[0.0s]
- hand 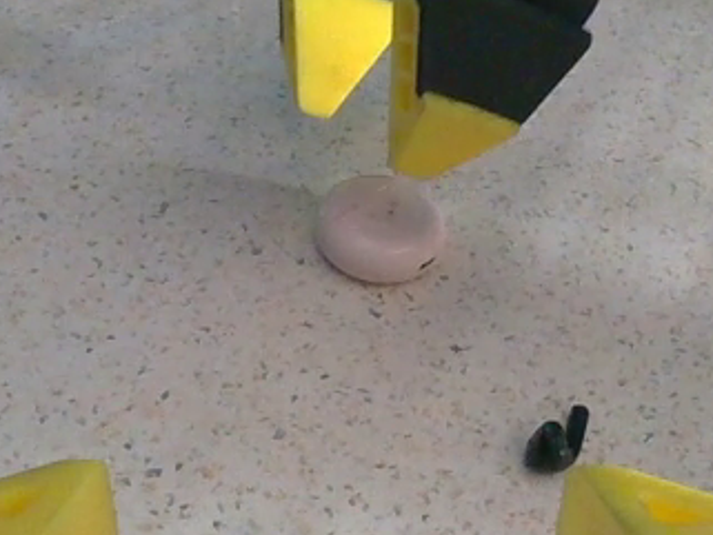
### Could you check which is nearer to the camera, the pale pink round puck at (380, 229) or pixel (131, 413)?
pixel (131, 413)

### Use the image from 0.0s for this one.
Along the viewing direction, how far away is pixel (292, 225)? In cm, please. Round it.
35

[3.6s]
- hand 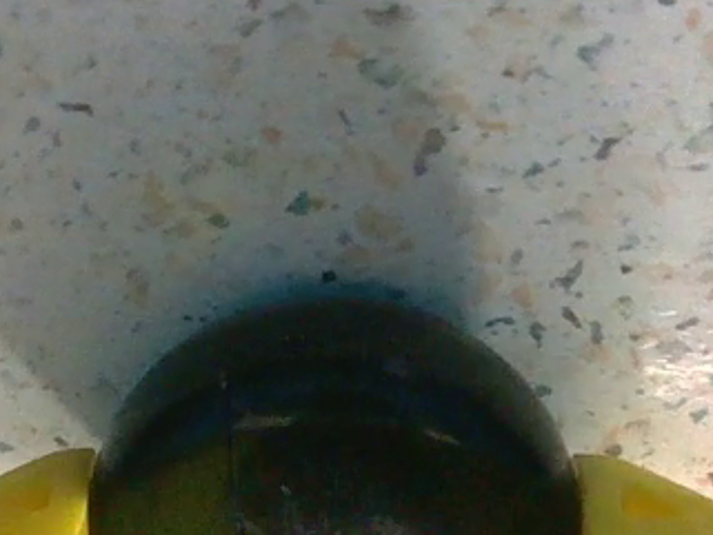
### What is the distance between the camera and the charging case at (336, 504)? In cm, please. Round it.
8

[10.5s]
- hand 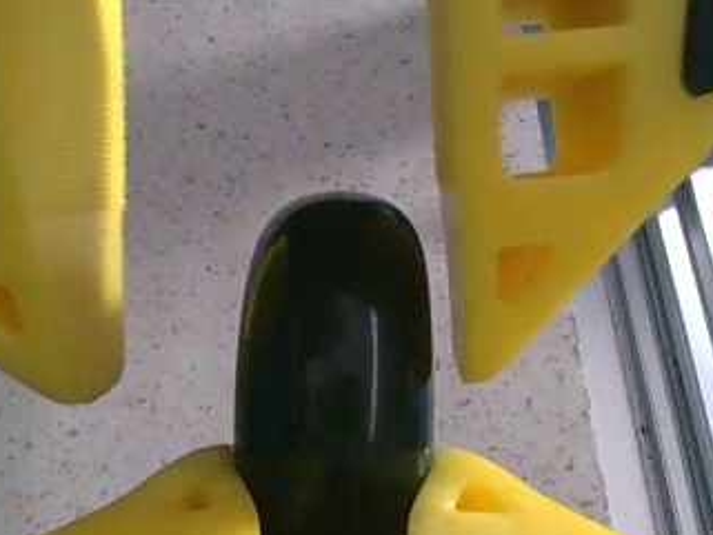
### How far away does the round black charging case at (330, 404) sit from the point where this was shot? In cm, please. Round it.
8

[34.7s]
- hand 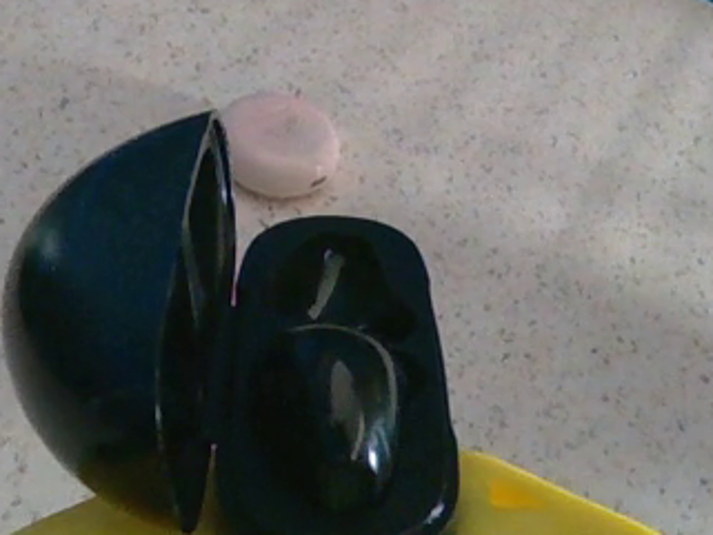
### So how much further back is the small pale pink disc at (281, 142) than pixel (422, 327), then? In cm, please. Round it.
24

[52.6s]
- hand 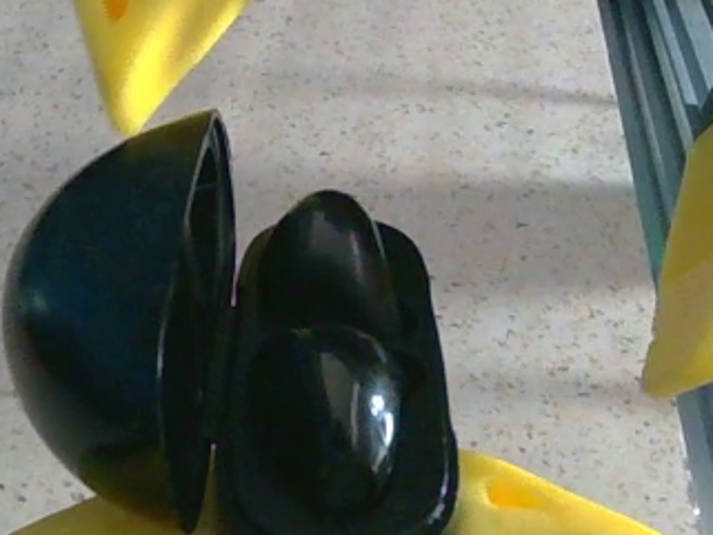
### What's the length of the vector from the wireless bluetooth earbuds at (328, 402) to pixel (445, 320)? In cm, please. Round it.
27

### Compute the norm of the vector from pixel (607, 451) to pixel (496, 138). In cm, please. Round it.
18

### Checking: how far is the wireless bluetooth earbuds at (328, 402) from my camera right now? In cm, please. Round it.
7

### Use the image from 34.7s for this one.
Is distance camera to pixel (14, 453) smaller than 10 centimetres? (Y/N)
N.

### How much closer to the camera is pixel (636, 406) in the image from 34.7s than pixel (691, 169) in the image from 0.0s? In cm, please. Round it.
9

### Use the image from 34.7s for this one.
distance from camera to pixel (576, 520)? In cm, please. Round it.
7

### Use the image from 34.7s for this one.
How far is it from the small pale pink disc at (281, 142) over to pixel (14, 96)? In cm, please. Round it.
11

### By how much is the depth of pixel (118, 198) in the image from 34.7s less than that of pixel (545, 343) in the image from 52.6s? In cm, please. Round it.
27

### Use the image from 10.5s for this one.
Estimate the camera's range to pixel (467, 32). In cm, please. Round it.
7

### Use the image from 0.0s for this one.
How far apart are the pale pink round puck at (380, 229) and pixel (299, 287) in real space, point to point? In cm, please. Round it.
4

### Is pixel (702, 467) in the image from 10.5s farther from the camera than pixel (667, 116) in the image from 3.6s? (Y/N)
Y.

